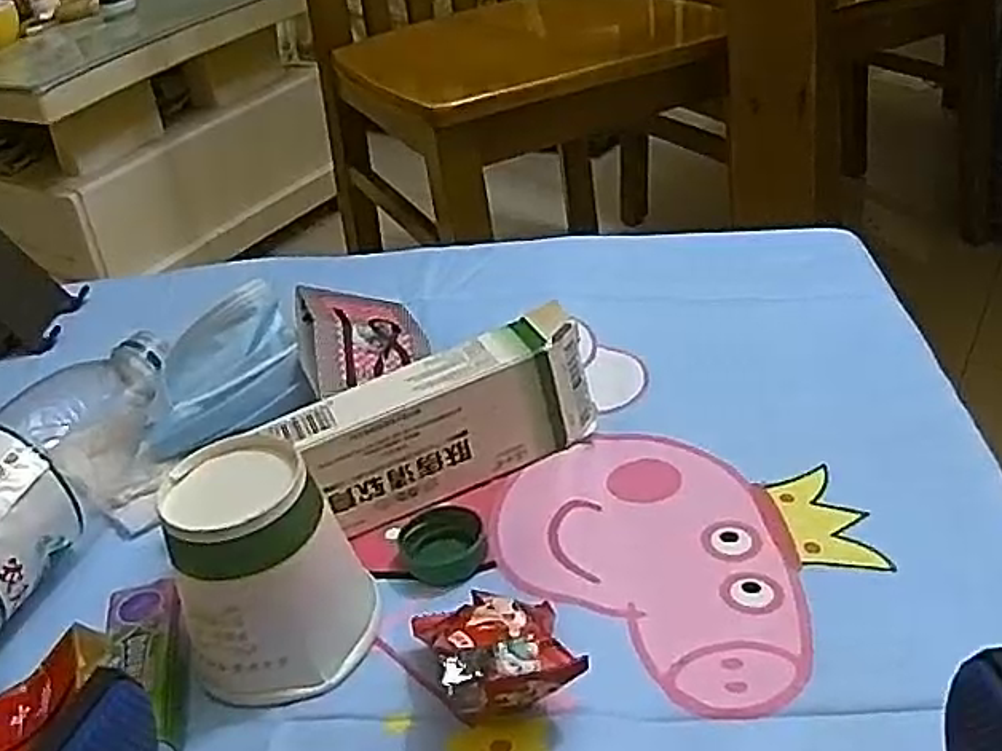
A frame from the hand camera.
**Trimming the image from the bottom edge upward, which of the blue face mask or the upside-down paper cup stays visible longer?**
the blue face mask

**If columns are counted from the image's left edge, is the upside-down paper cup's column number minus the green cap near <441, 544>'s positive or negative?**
negative

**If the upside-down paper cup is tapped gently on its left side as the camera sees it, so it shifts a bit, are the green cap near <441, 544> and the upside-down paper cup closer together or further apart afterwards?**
closer together

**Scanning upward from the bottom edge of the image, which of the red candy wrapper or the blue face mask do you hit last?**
the blue face mask

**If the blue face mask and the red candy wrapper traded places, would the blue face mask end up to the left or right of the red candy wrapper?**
right

